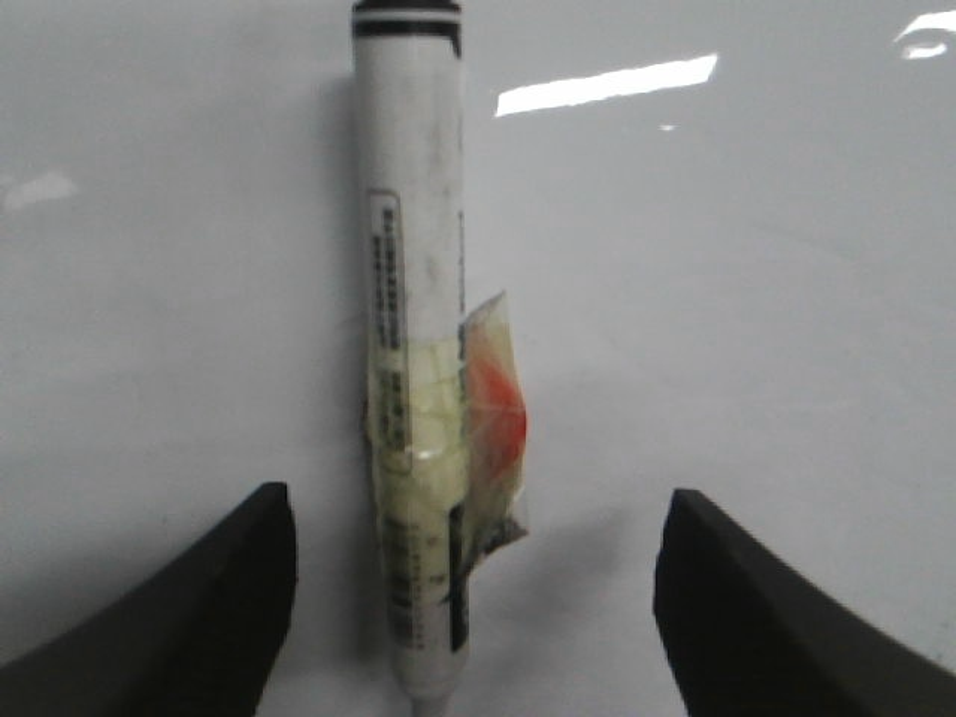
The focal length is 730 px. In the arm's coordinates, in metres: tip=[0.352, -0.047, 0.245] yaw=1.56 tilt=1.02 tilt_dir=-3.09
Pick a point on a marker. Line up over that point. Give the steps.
Marker: pixel (407, 41)
Spot straight below the gripper: (480, 569)
Gap right in the picture ≈ -0.006 m
Gap up in the picture ≈ 0.043 m
Picture right, in the arm's axes = (cos(yaw), sin(yaw)) = (cos(1.56), sin(1.56)) = (0.011, 1.000)
Picture up, in the arm's axes = (-sin(yaw), cos(yaw)) = (-1.000, 0.011)
Move = gap right × picture right + gap up × picture up = -0.006 × (0.011, 1.000) + 0.043 × (-1.000, 0.011) = (-0.043, -0.006) m
New position = tip + move = (0.352, -0.047) + (-0.043, -0.006) = (0.309, -0.053) m
Distance to move = √((-0.043)² + (-0.006)²) = 0.043 m
Lined up before moving (within 0.02 m)? 0.043 ≥ 0.02, so no
